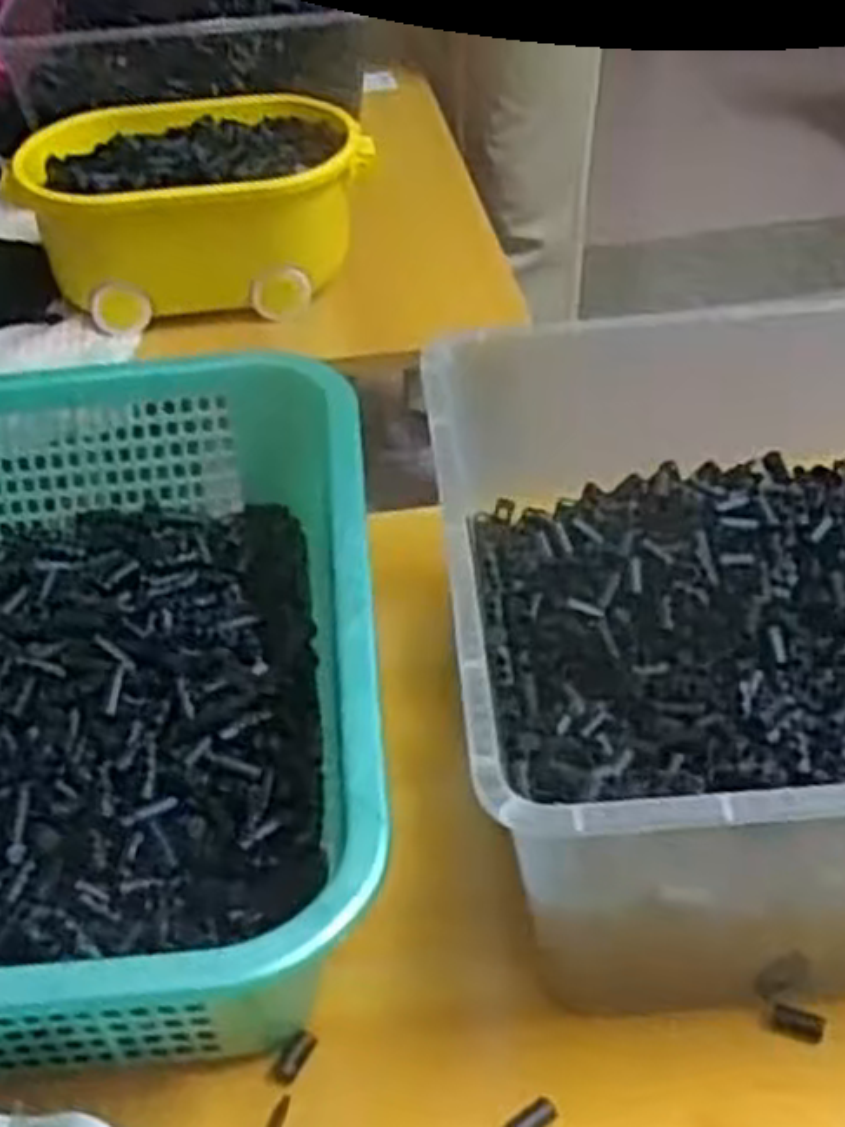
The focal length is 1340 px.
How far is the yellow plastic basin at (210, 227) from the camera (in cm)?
96.4
